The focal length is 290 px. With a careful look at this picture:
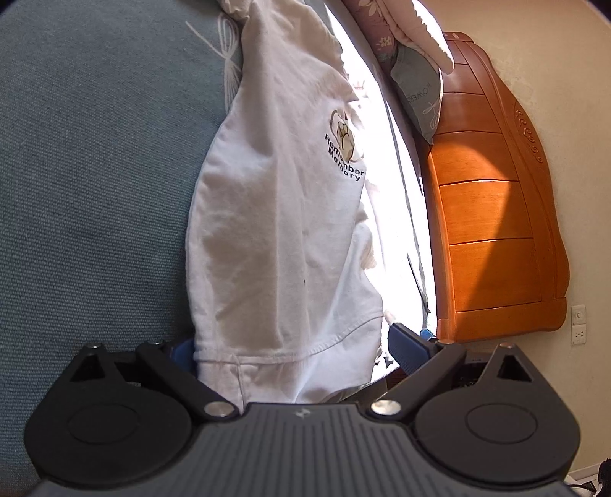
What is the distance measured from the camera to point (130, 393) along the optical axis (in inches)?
2.27

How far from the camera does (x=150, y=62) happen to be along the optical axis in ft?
0.334

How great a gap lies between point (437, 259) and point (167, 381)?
107.1cm

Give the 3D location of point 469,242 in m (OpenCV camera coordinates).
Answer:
(0.634, -0.066, 0.958)

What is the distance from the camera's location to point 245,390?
0.487ft

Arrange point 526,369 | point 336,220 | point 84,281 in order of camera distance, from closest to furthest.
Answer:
point 526,369, point 84,281, point 336,220

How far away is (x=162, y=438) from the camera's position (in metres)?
0.046

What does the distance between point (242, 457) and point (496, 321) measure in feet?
3.648

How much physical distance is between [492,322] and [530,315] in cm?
17.8

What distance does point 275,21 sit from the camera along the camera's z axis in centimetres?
21.9

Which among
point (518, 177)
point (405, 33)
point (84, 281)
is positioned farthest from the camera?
point (518, 177)

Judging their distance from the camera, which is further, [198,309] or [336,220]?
[336,220]

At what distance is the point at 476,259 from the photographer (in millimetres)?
935

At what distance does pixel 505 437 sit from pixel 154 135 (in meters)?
0.164

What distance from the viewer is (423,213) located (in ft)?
3.119

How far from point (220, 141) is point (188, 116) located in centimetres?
2.5

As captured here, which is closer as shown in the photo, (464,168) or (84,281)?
(84,281)

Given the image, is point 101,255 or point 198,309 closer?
point 101,255

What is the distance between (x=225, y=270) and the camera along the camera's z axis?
5.66 inches

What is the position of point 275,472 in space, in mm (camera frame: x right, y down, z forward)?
(-5, 39, 41)

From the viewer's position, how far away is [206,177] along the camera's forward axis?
13.6cm

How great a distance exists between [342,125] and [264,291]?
0.277 meters

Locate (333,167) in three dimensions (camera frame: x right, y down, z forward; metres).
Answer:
(0.032, -0.102, 0.302)
